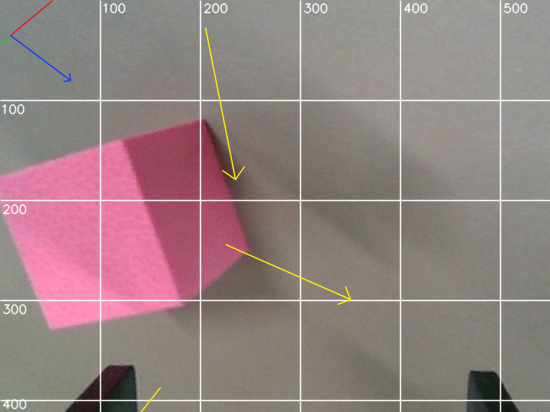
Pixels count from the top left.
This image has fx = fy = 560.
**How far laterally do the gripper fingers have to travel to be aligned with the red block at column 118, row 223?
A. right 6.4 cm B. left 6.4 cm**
B

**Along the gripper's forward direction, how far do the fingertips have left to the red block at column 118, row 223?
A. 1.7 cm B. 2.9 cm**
B

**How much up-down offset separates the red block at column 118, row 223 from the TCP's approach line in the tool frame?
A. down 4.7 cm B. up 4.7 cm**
B

